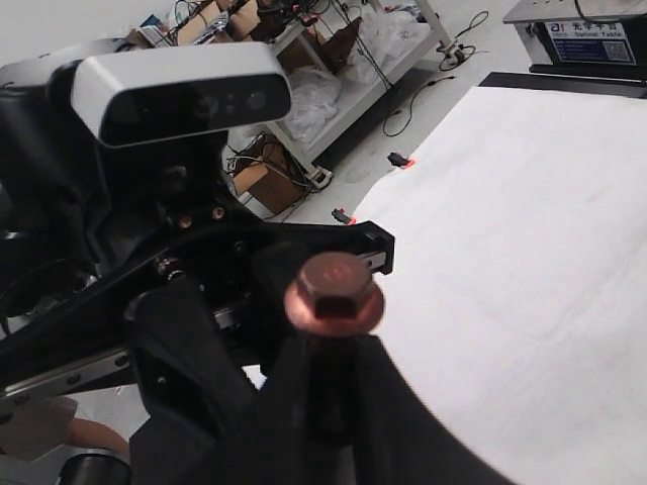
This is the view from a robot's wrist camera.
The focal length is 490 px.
- How far is the spot at (55, 271) from the spot at (377, 404)? Report lengths in centimetres. Answer in JSON.
- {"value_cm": 19.0}
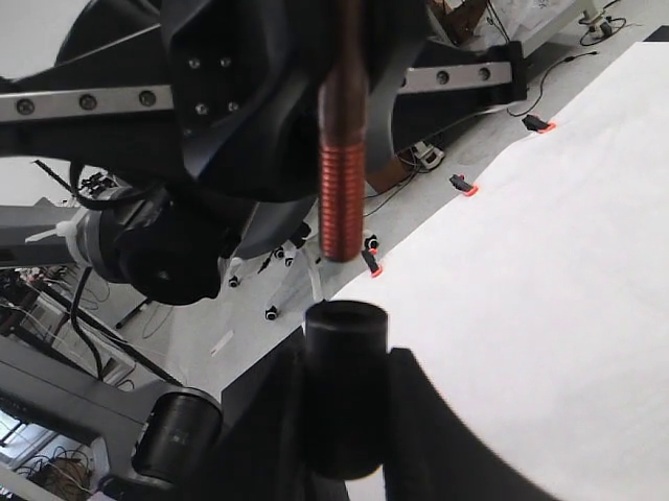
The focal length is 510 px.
- How far is the spot at (405, 376) from the spot at (546, 381)? Report lengths in centimetres. Answer in JSON.
- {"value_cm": 35.8}
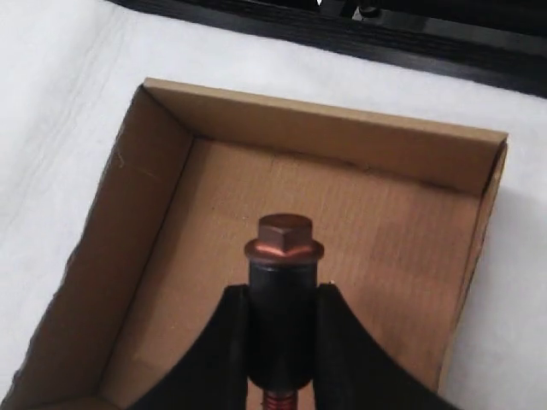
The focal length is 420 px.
- How far is the spot at (438, 307) from the spot at (207, 343)? Report lengths in centimetres. Answer in JSON.
- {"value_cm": 11.6}
